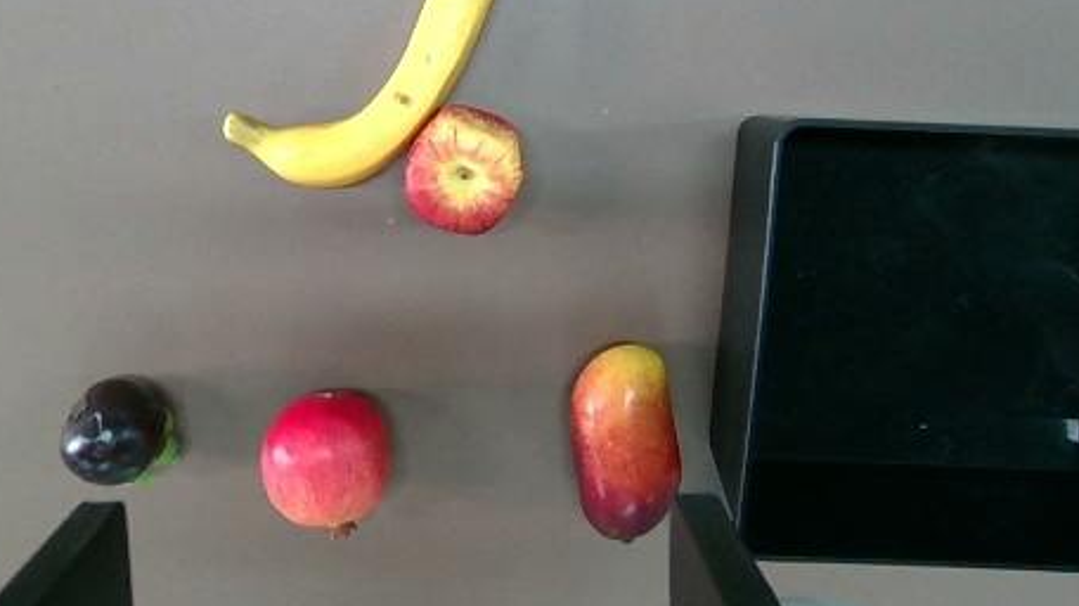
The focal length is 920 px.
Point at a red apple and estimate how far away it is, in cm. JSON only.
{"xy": [462, 169], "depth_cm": 49.8}
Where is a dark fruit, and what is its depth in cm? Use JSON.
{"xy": [119, 427], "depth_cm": 54.3}
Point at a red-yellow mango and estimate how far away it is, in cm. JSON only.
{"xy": [623, 436], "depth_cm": 52.9}
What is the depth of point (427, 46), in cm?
51.5
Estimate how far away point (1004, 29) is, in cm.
53.9
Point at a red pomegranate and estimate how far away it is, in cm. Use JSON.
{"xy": [327, 458], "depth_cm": 52.6}
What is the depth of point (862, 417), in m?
0.582
